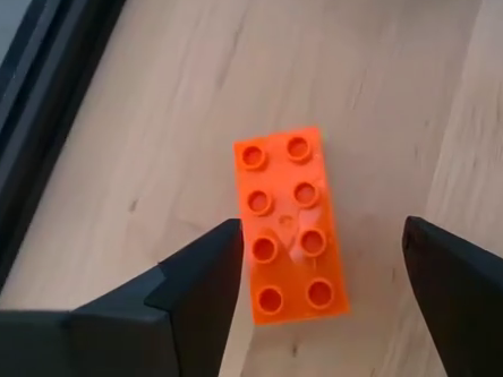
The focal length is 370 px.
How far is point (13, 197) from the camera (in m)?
0.151
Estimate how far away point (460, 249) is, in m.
0.082
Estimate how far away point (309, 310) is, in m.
0.112
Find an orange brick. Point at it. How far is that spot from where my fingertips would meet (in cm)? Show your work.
Where the fingertips would meet: pixel (323, 240), depth: about 11.0 cm
Orange brick: pixel (289, 229), depth: about 11.8 cm
Forward = object depth - fingertip depth = 11.8 - 11.0 = 0.8 cm
Right of the fingertips: about -1.0 cm
Down from the fingertips: about -0.2 cm
Straight-line distance = sqrt(forward^2 + right^2 + down^2) = sqrt(0.8^2 + (-1.0)^2 + (-0.2)^2) = 1.3 cm
